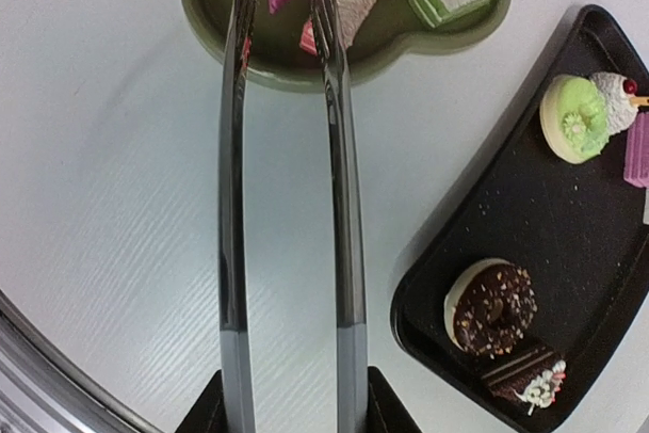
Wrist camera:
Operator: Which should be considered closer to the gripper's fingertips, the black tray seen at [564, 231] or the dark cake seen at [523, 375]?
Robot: the dark cake
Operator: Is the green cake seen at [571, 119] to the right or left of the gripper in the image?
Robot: right
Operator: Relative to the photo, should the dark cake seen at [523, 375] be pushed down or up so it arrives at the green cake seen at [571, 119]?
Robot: up
